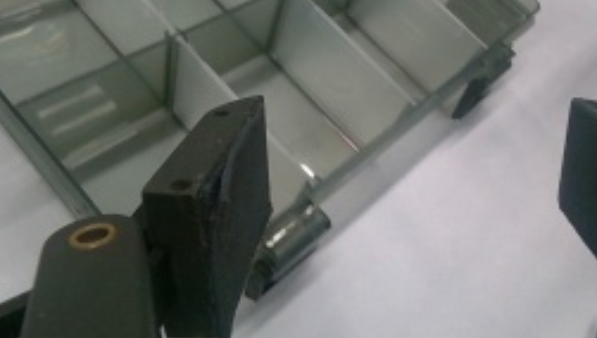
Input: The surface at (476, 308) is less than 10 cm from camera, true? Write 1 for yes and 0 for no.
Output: 0
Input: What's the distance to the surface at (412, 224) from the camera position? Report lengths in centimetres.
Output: Roughly 19.7 cm.
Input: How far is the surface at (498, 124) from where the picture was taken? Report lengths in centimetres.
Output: Roughly 23.2 cm.
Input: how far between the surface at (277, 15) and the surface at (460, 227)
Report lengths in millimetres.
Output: Roughly 109 mm.
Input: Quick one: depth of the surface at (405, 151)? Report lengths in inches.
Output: Roughly 8.3 in.
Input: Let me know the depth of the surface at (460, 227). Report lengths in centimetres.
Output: Roughly 20.1 cm.
